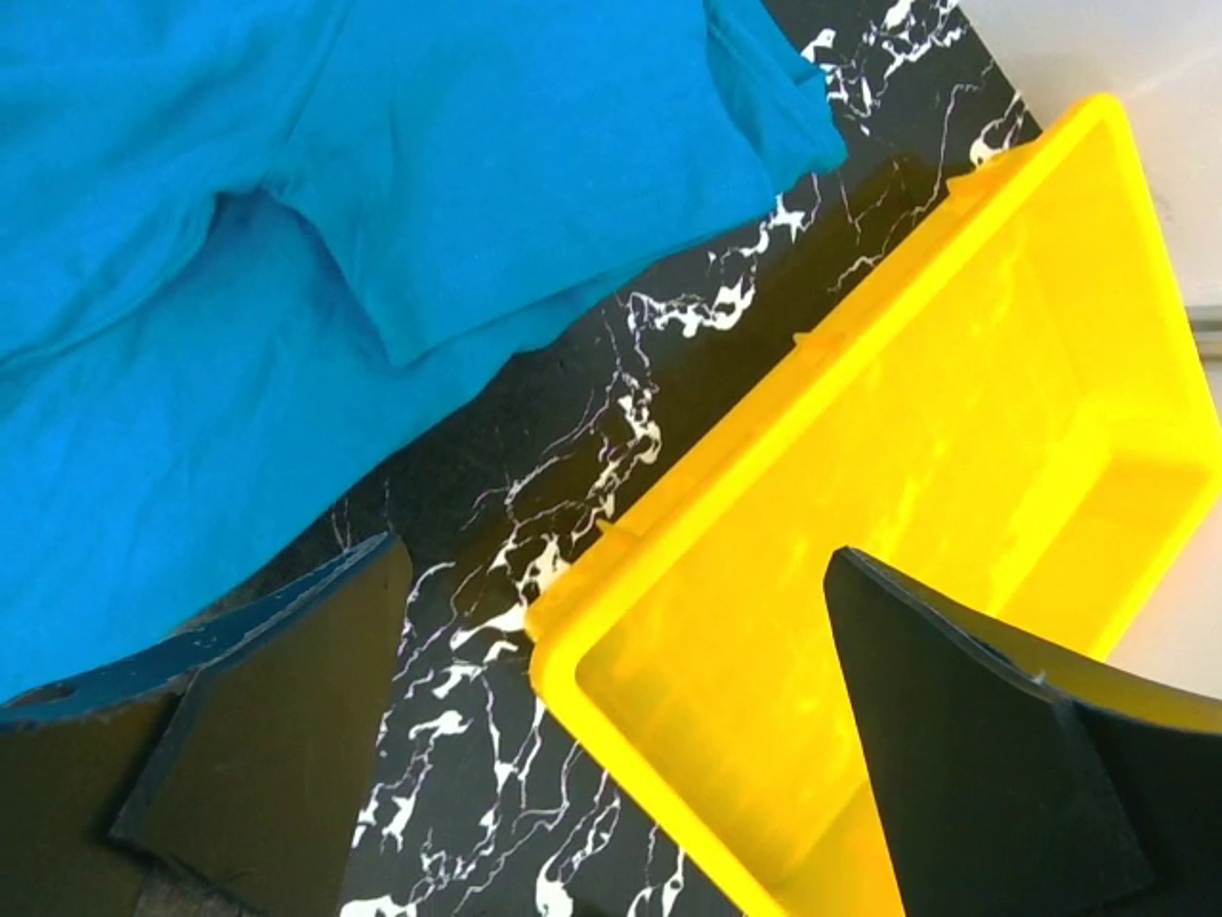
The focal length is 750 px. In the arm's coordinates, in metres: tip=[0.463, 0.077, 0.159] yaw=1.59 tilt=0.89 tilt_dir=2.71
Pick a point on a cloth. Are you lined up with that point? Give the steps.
Cloth: at (294, 218)
Where the gripper would land if lowered straight down: (425, 488)
Gap right in the picture ≈ -0.043 m
Gap up in the picture ≈ 0.091 m
Picture right, in the arm's axes = (cos(yaw), sin(yaw)) = (cos(1.59), sin(1.59)) = (-0.019, 1.000)
Picture up, in the arm's axes = (-sin(yaw), cos(yaw)) = (-1.000, -0.019)
Move = gap right · picture right + gap up · picture up = -0.043 · (-0.019, 1.000) + 0.091 · (-1.000, -0.019) = (-0.090, -0.045) m
Goal = tip + move = (0.463, 0.077) + (-0.090, -0.045) = (0.373, 0.032) m
Distance to move = √((-0.090)² + (-0.045)²) = 0.101 m
Lined up (within 0.02 m)? 0.101 ≥ 0.02, so no
